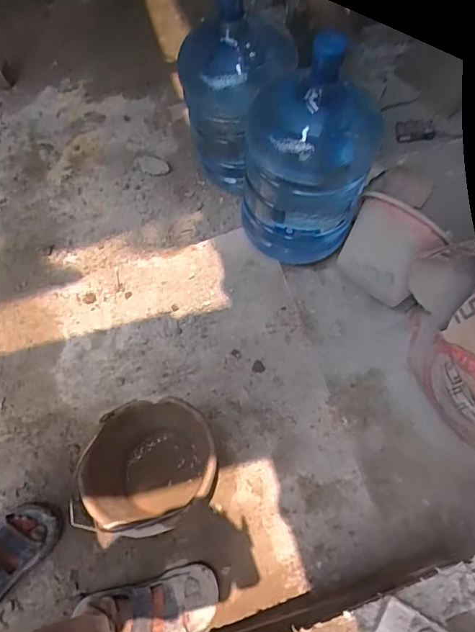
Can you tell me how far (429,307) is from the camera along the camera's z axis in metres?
1.017

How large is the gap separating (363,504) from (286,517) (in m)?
0.158

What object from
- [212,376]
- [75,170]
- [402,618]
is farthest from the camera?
[75,170]

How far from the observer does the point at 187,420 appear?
38.25 inches

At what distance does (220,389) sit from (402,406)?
0.409 metres

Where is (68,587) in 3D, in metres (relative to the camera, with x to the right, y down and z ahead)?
(-0.334, 0.535, 0.967)

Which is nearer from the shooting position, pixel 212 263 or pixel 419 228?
pixel 419 228

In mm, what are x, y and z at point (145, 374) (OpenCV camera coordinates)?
(-213, 137, 1140)

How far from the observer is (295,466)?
3.398ft

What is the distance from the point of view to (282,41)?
1035 millimetres

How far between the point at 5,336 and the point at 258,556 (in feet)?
2.574

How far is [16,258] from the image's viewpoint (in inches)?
51.51

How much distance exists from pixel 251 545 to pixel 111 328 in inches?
23.10

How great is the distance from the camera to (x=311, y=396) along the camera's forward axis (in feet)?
3.582

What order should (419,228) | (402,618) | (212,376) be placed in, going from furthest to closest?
(212,376) → (419,228) → (402,618)

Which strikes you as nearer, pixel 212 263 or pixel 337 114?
pixel 337 114

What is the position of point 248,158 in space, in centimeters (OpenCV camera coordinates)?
(2.6, -38.7, 120.2)

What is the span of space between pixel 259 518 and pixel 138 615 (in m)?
0.283

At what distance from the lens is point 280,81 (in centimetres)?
103.5

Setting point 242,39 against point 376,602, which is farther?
point 242,39

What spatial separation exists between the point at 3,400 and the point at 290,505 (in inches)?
27.11

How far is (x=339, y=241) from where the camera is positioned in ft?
3.751

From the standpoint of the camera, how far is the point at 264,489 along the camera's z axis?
1018 mm
